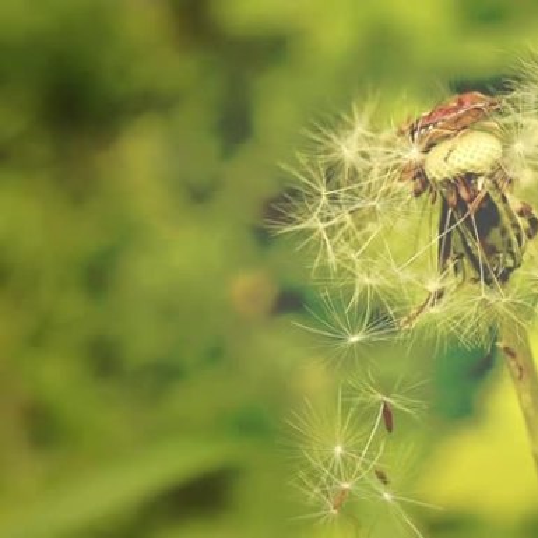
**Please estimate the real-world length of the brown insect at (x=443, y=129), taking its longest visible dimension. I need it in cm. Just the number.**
1.2

